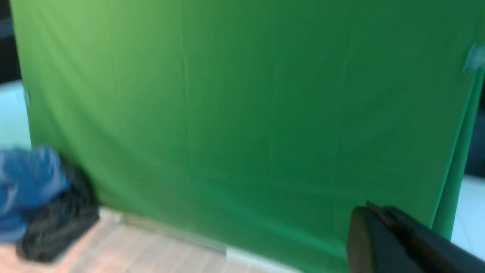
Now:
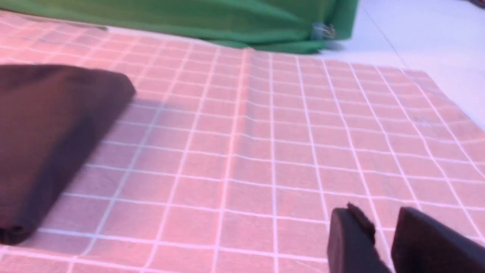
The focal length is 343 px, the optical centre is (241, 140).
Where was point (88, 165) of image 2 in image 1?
out of view
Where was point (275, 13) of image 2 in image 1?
hidden
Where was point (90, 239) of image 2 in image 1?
out of view
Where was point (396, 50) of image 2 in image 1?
out of view
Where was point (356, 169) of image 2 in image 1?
out of view
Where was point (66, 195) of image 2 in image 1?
out of view
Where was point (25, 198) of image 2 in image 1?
out of view
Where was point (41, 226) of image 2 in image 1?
out of view
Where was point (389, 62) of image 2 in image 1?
out of view
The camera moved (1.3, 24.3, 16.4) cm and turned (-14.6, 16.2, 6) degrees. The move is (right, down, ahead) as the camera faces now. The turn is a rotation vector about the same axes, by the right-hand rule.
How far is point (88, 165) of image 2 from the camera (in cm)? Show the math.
Same point in image 1: out of view, so can't triangulate
Depth by eye: about 34.1 cm
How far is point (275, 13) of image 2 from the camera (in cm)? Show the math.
Same point in image 1: hidden, so can't triangulate
Depth by eye: about 64.5 cm
